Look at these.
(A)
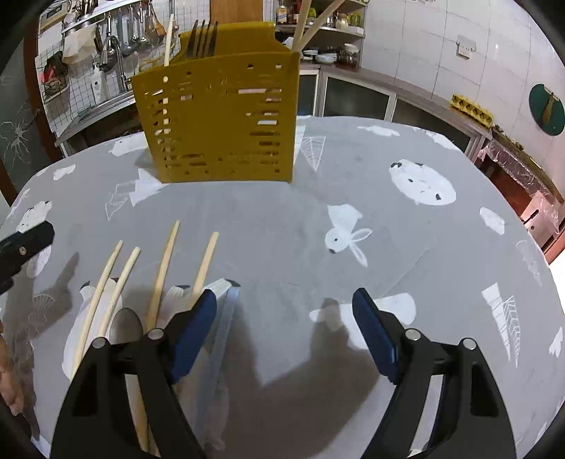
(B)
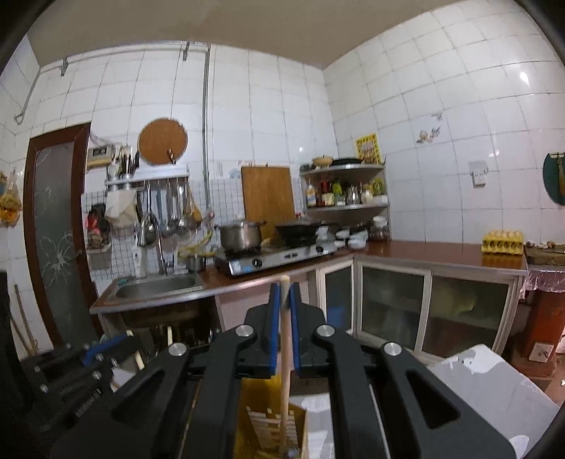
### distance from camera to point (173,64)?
Depth: 121.5 cm.

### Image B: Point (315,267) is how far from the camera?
The depth is 121.3 cm.

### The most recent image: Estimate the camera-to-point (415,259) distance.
102.3 cm, roughly.

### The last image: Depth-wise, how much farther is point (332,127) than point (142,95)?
It's 93.5 cm deeper.

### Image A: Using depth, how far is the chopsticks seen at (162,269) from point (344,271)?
I'd say 13.4 cm.

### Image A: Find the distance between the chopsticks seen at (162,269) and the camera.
Roughly 14.3 cm.

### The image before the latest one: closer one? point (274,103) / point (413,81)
That's point (274,103).

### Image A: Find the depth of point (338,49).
Around 128.9 cm.

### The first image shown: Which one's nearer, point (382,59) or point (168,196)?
The nearer one is point (168,196).

